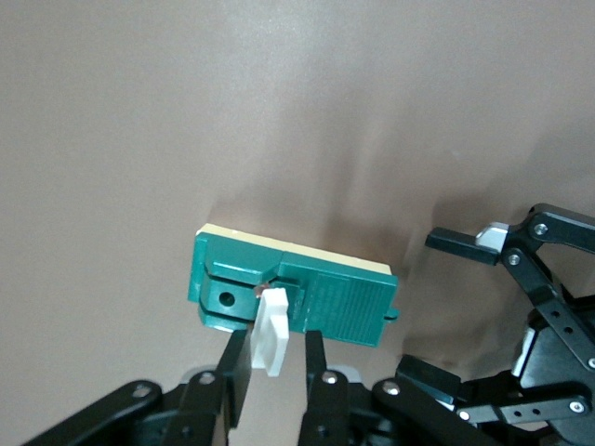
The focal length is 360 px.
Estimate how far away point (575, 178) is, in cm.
19.7
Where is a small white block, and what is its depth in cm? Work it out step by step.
Pixel: (270, 338)
Edge pixels: (263, 368), (279, 288)
Apparent size = √((279 − 263)² + (368 − 288)²) = 82 px
Actual size ≈ 3.8 cm
Depth = focal length × actual size / apparent size = 360 × 3.8 / 82 = 16.7 cm
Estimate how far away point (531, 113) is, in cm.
19.0
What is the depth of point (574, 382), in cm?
17.3
